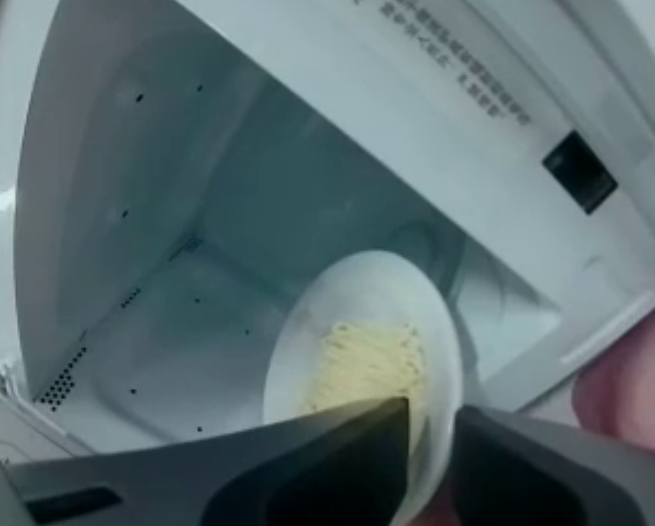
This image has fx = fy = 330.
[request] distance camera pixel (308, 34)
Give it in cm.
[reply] 6.1 cm
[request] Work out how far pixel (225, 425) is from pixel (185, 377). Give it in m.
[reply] 0.057 m
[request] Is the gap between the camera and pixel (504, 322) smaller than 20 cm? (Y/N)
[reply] Y
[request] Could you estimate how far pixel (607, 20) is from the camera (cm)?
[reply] 2.7 cm
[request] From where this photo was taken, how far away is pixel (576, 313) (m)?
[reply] 0.084 m
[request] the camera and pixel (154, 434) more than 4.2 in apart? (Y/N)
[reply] Y
